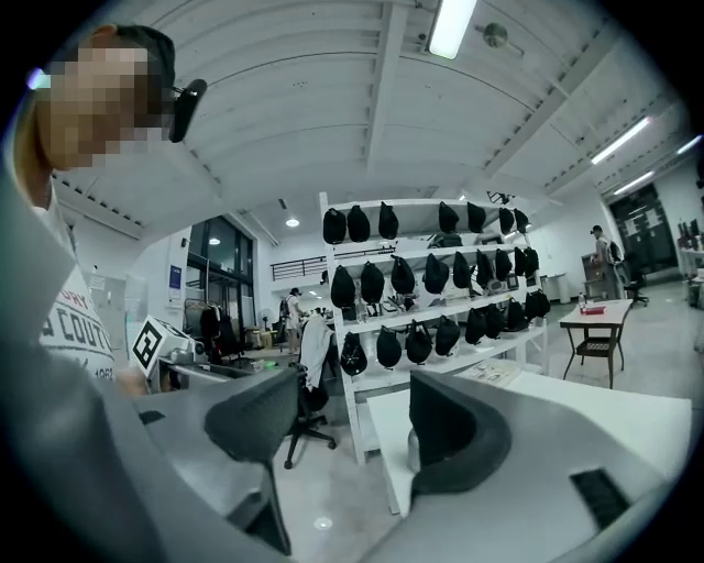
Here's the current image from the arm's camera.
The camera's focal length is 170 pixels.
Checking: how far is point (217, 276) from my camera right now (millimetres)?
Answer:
Roughly 3858 millimetres from the viewpoint.
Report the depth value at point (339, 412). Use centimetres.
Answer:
Maybe 160.6 centimetres.
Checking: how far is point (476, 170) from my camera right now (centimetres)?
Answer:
Looks like 190.6 centimetres.
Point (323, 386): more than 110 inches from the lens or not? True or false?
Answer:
false
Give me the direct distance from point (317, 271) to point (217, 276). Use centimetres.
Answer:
approx 328.6 centimetres
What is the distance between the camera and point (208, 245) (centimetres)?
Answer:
Point (208, 245) sits about 351.2 centimetres away.
